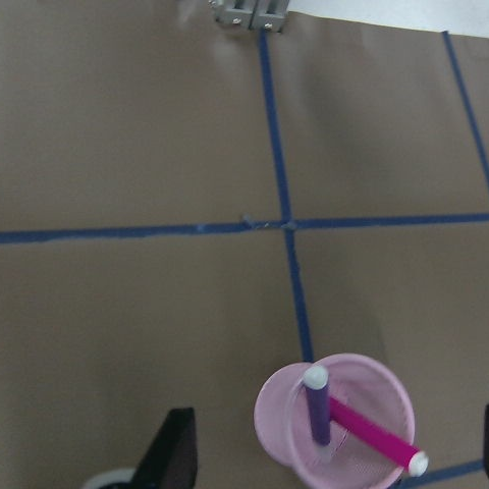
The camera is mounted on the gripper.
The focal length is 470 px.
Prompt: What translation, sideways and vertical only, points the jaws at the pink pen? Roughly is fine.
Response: Right 5 cm and down 9 cm

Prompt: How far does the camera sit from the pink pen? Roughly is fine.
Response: 29 cm

